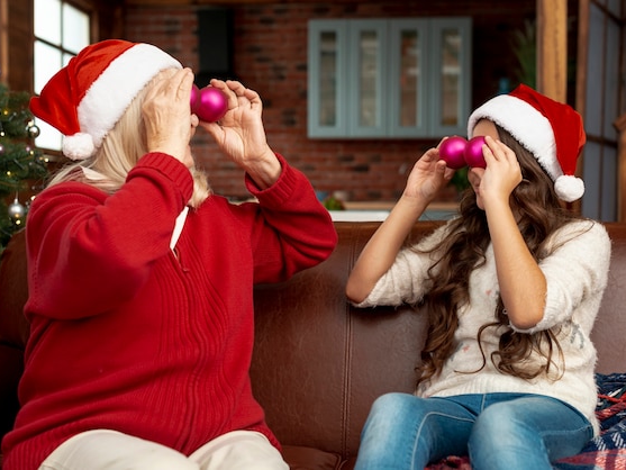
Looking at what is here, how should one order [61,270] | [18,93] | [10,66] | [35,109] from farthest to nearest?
[10,66], [18,93], [35,109], [61,270]

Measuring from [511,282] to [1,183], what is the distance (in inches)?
69.5

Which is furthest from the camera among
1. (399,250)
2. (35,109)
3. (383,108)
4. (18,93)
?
(383,108)

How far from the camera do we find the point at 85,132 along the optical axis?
1491mm

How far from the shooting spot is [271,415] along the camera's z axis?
1776mm

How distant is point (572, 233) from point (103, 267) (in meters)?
0.94

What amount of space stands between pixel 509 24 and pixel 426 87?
0.96 m

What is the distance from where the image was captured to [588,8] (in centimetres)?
386

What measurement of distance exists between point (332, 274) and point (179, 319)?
0.56 m

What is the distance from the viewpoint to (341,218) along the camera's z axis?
2.88 meters

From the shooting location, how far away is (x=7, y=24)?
4788mm

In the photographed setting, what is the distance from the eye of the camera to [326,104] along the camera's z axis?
6888mm

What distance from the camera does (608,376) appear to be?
5.56 ft

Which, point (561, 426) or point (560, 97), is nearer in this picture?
point (561, 426)

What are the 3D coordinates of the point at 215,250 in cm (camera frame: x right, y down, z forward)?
(-18, 3, 151)

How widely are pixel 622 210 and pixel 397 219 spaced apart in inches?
101

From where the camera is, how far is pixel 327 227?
168 centimetres

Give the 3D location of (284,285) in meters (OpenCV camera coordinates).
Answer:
(-0.06, 0.11, 1.85)

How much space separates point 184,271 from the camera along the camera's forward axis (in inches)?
55.8

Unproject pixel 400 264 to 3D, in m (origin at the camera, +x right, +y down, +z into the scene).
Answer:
(0.19, 0.06, 1.76)

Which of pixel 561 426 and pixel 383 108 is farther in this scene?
pixel 383 108

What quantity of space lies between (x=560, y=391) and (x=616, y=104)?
10.6 ft

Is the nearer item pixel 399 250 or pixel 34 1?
pixel 399 250
